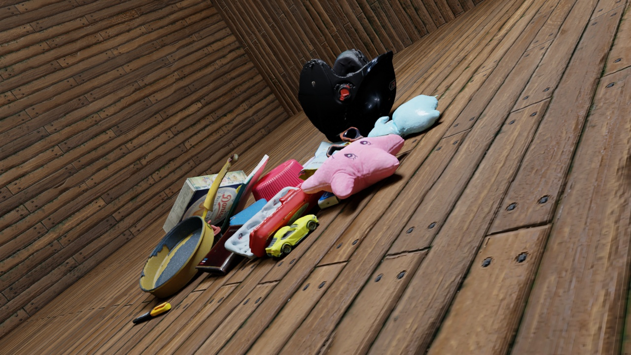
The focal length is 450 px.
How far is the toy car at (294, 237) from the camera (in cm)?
75.6
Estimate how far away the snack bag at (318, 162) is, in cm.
108.1
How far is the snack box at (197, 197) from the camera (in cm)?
116.6
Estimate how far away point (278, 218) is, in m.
0.809
